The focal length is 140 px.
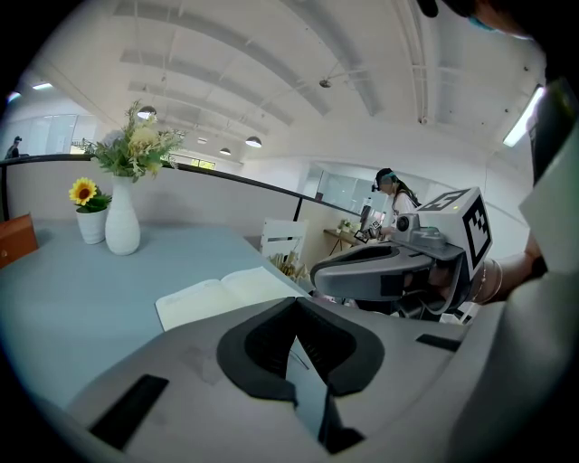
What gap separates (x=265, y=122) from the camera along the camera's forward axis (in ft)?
13.290

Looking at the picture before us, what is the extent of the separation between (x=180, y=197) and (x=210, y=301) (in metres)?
0.517

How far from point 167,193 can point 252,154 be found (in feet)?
18.477

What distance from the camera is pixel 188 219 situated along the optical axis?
54.9 cm

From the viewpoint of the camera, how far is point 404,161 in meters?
2.308

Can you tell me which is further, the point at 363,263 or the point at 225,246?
the point at 225,246

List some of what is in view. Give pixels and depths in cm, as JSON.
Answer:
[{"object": "book", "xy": [226, 290], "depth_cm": 26.6}]

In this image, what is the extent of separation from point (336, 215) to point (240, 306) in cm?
152.6

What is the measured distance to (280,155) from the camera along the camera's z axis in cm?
446.6

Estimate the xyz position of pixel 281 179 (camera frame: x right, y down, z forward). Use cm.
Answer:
(-39.3, -184.3, 463.8)

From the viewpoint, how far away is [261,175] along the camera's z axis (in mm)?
5028

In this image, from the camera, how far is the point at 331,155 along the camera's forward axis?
341.2 cm

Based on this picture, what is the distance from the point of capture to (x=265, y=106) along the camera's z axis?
3.262m

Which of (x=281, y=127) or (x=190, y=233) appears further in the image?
(x=281, y=127)

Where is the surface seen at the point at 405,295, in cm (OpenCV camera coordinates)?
(9.8, 5.6, 9.3)

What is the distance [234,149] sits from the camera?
515.4cm

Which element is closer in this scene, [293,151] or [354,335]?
[354,335]

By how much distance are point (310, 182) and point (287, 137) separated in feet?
5.991
